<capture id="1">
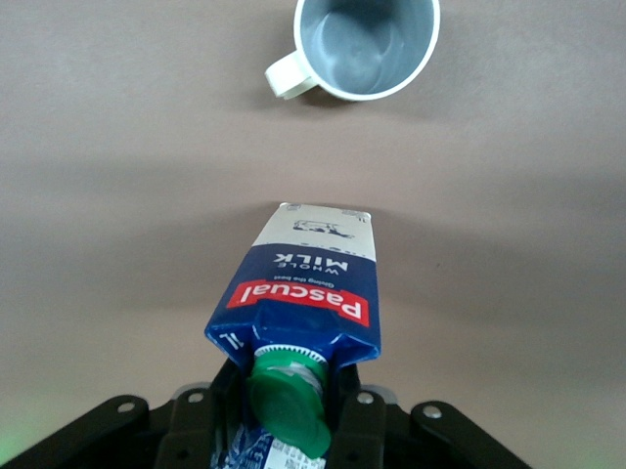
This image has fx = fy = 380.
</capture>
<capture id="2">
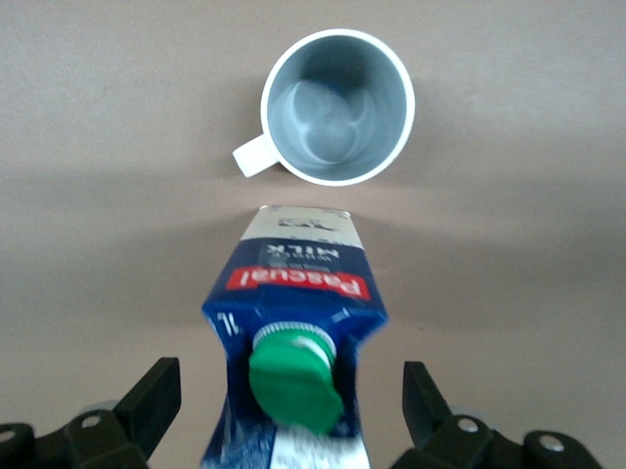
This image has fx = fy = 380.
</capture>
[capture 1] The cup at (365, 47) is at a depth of 11.8 inches.
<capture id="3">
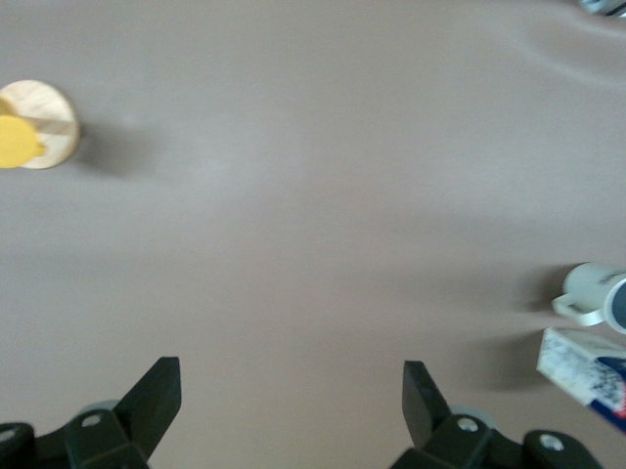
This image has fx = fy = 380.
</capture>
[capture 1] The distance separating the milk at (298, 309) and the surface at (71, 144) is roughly 12.2 inches.
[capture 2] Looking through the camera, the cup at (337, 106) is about 11.4 inches away.
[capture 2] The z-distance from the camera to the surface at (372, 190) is 12.2 inches.
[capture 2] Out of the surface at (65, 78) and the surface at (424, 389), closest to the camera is the surface at (424, 389).
